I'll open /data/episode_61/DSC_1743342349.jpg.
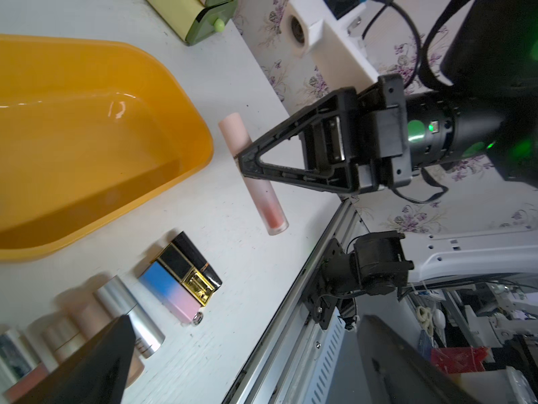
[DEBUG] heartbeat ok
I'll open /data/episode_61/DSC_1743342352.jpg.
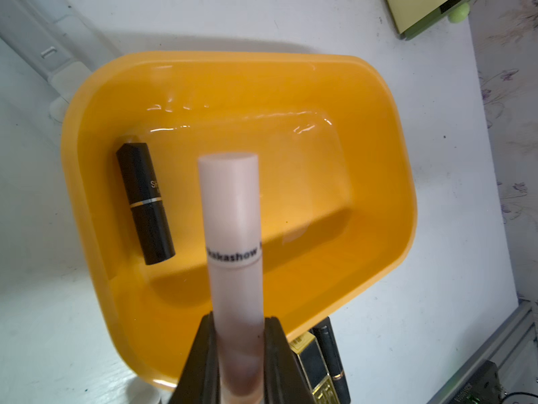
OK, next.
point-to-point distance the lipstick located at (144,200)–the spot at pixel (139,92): 6.0 centimeters
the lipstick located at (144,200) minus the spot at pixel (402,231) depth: -7.0 centimeters
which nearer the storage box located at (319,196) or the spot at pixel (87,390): the spot at pixel (87,390)
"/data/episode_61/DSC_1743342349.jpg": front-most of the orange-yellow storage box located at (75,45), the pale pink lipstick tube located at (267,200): the pale pink lipstick tube
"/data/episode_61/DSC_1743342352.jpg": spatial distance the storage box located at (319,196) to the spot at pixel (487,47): 57.3 centimeters
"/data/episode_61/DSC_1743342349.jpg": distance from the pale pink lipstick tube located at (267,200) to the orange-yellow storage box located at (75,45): 23.1 centimeters
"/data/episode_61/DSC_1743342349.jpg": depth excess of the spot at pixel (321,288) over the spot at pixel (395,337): 34.9 centimeters
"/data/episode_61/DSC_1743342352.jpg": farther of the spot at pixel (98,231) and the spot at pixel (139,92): the spot at pixel (139,92)
